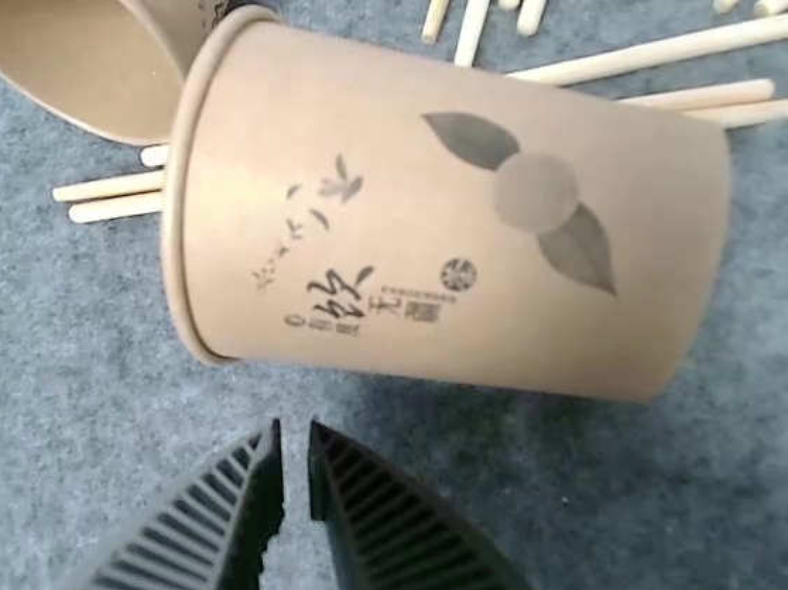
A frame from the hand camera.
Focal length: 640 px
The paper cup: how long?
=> 80 mm
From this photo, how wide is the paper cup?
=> 49 mm
